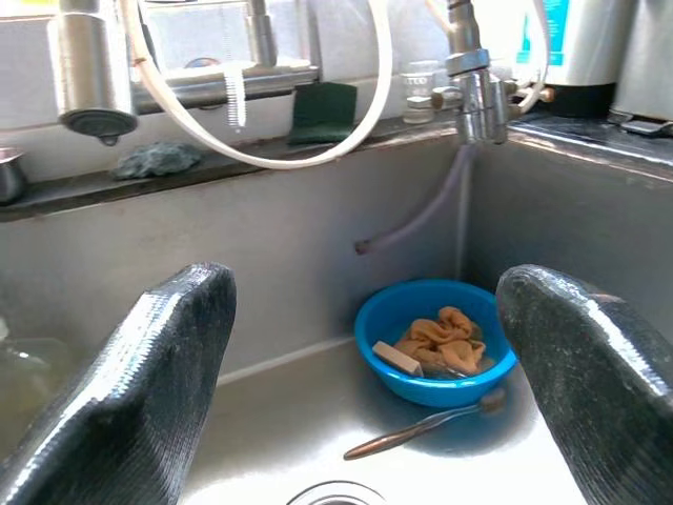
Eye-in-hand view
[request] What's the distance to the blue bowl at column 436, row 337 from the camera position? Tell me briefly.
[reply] Estimated at 45.2cm.
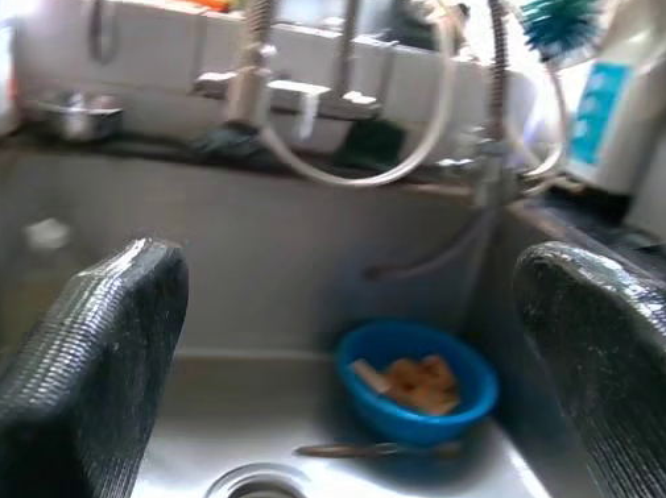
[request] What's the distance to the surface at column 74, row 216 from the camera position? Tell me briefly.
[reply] Estimated at 49.5cm.
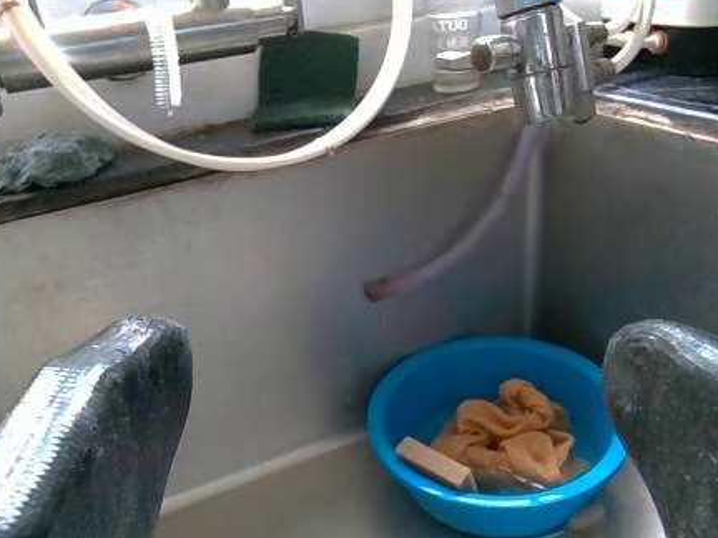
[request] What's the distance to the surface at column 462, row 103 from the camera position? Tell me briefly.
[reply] Estimated at 43.8cm.
